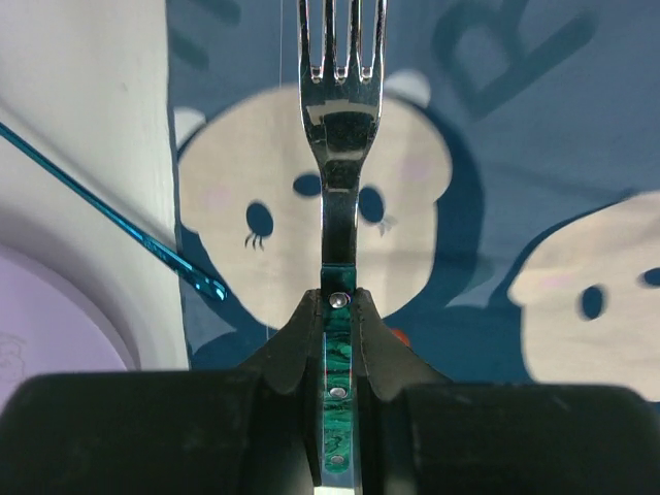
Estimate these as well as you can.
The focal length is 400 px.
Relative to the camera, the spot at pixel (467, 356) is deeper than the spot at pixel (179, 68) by 5.4 cm.
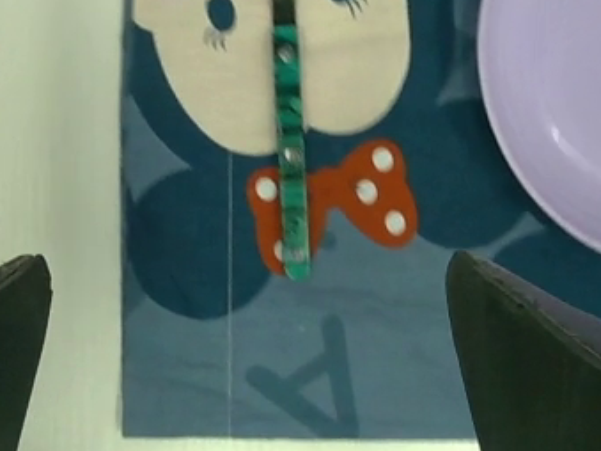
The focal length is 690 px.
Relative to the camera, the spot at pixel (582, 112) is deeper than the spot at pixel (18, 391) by 20.7 cm.
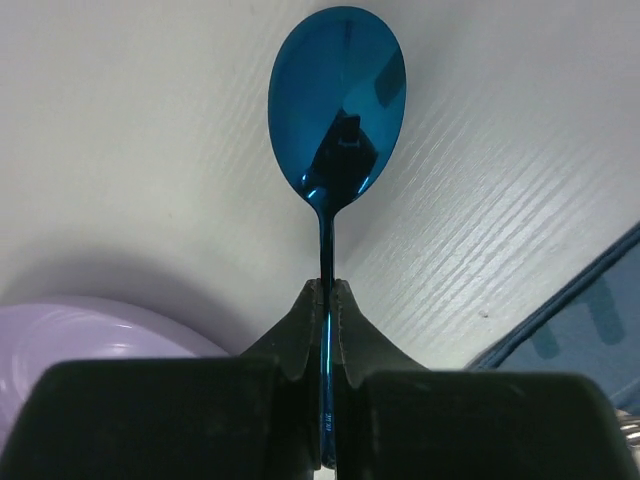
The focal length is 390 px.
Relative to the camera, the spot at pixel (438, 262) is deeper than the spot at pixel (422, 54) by 2.9 cm.
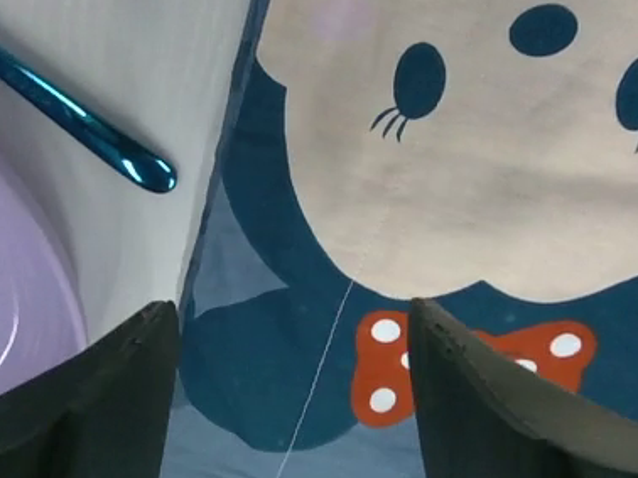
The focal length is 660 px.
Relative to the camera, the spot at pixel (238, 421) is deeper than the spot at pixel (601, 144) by 6.3 cm.
